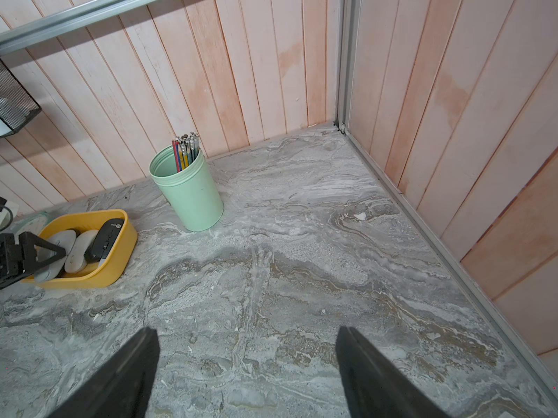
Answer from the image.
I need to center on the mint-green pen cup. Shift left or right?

left

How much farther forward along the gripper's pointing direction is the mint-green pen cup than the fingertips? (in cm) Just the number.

36.5

